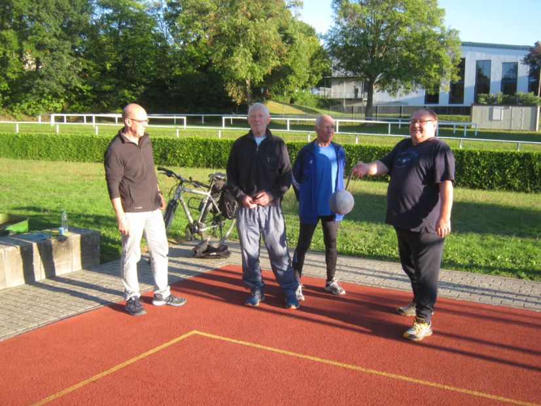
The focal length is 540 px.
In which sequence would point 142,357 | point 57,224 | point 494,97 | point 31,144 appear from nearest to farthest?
point 142,357 → point 57,224 → point 31,144 → point 494,97

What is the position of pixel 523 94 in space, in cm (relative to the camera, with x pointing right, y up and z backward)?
(2489, 1067, -5291)

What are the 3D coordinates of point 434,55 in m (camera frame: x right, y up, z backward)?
(13.82, 12.46, -45.34)

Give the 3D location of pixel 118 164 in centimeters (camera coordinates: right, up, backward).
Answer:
(-146, 37, -516)

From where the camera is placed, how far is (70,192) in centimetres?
1358

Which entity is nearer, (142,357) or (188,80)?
(142,357)

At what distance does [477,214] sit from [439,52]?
36.9 metres

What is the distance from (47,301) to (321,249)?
4205 millimetres

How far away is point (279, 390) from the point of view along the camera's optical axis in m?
3.96

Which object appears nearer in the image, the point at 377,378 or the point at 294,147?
the point at 377,378

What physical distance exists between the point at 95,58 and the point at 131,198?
54042mm

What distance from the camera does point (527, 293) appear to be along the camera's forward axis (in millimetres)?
6426

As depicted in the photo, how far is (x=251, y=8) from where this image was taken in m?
50.0

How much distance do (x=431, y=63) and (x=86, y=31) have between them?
34.1 meters

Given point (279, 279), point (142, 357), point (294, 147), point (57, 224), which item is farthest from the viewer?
point (294, 147)

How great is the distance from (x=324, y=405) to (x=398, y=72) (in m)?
45.7

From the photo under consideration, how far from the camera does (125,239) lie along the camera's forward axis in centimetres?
540

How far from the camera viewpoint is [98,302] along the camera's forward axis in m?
5.93

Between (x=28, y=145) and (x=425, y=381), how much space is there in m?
22.0

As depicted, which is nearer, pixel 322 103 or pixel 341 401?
pixel 341 401

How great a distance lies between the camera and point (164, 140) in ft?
69.9

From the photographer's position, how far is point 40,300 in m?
5.98

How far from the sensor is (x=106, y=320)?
541 centimetres
